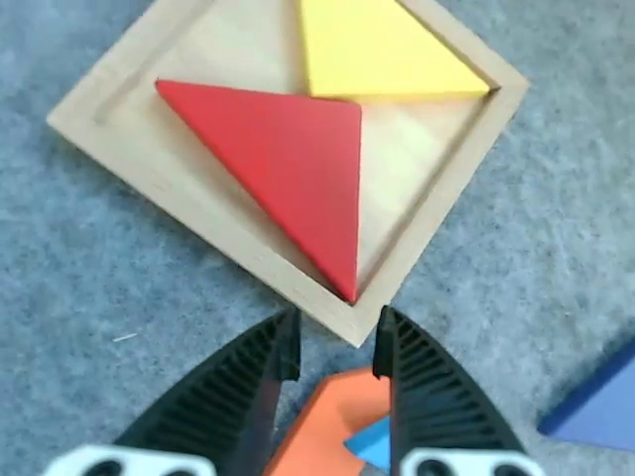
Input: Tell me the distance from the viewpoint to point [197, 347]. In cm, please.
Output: roughly 14.2 centimeters
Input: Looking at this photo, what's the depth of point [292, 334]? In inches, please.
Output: roughly 4.3 inches
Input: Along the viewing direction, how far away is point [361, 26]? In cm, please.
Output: roughly 15.7 centimeters
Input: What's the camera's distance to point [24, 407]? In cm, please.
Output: roughly 13.0 centimeters
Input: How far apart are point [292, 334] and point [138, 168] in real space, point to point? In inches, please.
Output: roughly 2.9 inches
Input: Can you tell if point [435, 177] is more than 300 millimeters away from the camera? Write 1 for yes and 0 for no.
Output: 0
